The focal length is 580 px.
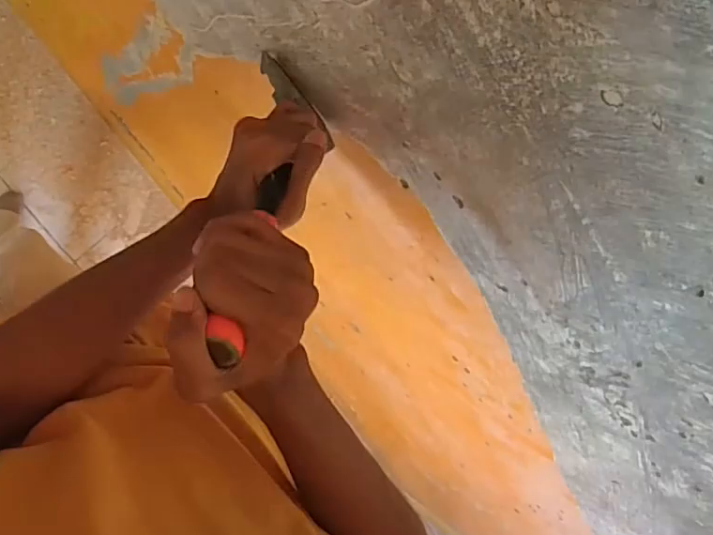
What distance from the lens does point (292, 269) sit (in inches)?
12.95

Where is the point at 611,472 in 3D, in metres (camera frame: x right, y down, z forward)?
(0.315, 0.230, 0.600)

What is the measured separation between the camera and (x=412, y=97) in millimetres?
420

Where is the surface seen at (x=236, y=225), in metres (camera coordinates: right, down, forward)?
(-0.070, -0.024, 0.333)

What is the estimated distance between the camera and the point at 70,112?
4.118 feet

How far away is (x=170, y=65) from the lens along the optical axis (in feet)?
2.359

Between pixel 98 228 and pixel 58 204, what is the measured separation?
0.124 meters

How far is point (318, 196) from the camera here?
717mm

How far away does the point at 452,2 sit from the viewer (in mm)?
314

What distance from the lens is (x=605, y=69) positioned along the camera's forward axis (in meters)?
0.271

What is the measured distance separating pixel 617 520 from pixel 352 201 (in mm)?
560

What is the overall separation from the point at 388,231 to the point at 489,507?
31.61 inches

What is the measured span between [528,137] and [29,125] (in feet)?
4.155

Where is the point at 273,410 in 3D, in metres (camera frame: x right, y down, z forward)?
(-0.052, 0.096, 0.379)

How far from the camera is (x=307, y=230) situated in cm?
84.5

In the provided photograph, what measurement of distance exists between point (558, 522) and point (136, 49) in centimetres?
101.1

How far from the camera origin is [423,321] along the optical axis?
2.478 ft
